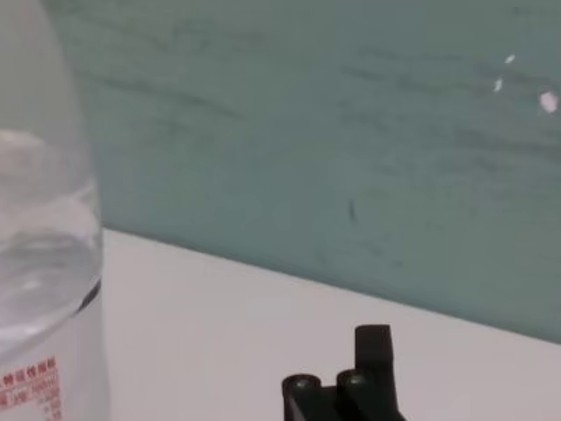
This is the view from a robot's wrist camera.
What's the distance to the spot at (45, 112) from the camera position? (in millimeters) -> Around 163 millimeters.
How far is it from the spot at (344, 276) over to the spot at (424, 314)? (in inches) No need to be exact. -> Around 2 inches, point to point.
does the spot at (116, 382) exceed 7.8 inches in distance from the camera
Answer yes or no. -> yes
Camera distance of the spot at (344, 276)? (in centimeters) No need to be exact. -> Close to 50 centimeters.
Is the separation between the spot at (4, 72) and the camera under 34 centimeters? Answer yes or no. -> yes
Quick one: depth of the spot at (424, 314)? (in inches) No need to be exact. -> Roughly 18 inches from the viewpoint.
